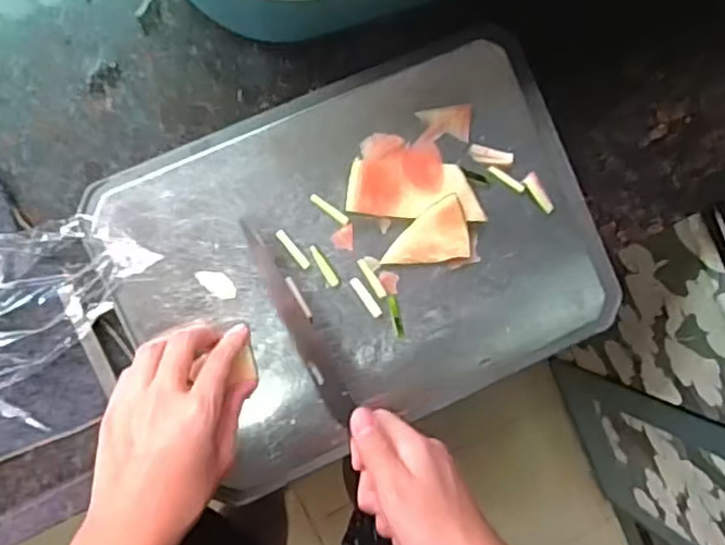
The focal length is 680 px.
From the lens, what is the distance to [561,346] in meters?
0.567

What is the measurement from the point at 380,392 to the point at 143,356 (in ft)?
0.606

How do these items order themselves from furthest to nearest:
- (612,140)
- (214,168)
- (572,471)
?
(572,471) > (612,140) > (214,168)

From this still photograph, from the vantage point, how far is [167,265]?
1.688 ft

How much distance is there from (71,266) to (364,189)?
0.223 meters

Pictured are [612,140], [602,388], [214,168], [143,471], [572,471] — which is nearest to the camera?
[143,471]

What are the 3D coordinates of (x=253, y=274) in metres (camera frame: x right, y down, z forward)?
(-0.085, 0.001, 0.522)

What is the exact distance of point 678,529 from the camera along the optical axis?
41.36 inches

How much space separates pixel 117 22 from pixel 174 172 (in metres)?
0.127

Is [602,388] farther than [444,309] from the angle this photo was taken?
Yes

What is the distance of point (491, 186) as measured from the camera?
54.5cm

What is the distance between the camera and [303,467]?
0.534 m

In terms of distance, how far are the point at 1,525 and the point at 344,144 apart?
401mm

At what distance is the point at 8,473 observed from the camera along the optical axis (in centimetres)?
52.6

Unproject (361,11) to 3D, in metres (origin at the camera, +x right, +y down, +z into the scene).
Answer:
(0.000, -0.200, 0.517)

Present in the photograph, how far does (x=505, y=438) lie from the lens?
146.7cm

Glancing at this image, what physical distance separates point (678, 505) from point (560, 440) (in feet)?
1.432

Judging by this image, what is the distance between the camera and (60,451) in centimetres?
53.3

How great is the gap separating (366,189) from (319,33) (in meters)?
0.128

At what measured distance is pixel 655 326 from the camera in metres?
0.847

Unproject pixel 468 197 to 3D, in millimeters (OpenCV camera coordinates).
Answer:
(83, -58, 525)

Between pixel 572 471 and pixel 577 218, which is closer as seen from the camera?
pixel 577 218

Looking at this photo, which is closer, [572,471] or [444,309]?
[444,309]
